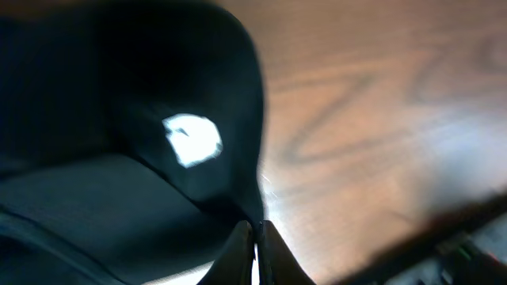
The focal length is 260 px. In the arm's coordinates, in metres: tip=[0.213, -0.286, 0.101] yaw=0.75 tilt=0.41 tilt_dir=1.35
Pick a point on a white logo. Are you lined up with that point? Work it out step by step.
White logo: pixel (192, 134)
Spot straight below the gripper: (206, 159)
Offset right in the image ≈ -0.008 m
Offset up in the image ≈ 0.019 m
Image right, in the arm's axes = (cos(yaw), sin(yaw)) = (cos(0.75), sin(0.75)) = (0.732, 0.682)
Image up, in the arm's axes = (-sin(yaw), cos(yaw)) = (-0.682, 0.732)
Move = offset right × image right + offset up × image up = -0.008 × (0.732, 0.682) + 0.019 × (-0.682, 0.732) = (-0.019, 0.008) m
New position = tip + move = (0.213, -0.286) + (-0.019, 0.008) = (0.194, -0.278) m
Length of the move = √((-0.019)² + 0.008²) = 0.021 m
Lined up (within 0.02 m)? 0.021 ≥ 0.02, so no
